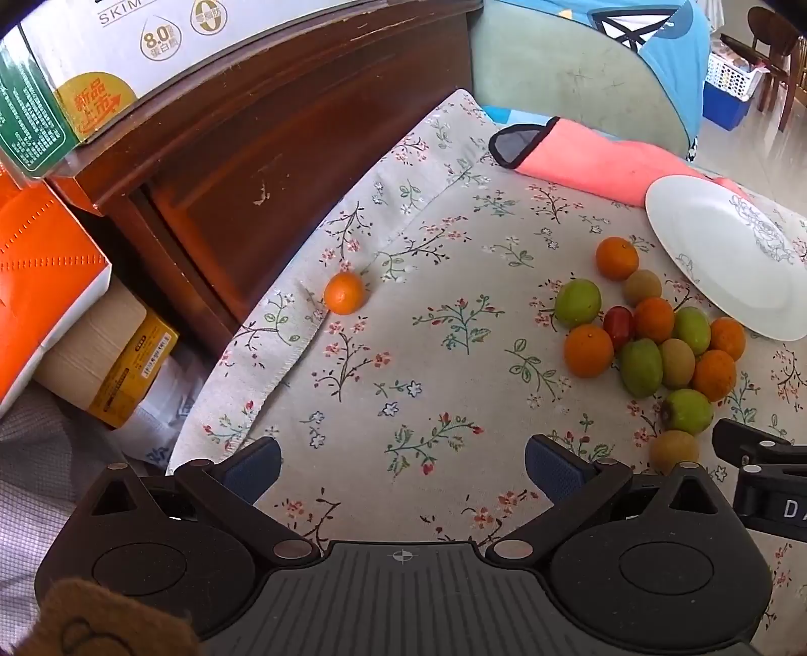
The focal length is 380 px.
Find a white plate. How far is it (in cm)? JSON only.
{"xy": [707, 253], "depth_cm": 24.2}
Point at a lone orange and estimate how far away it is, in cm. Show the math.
Location: (343, 293)
Edge pixels: (335, 314), (355, 273)
Span in pixels = sqrt((355 - 335)^2 + (314 - 273)^2) = 46 px
True span: about 3.1 cm
Depth = focal length * true span / span in pixels = 380 * 3.1 / 46 = 25.6 cm
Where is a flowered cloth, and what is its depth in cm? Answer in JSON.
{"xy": [454, 363], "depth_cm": 23.0}
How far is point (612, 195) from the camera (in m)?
0.293
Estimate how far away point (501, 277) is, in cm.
26.0
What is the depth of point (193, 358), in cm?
40.8
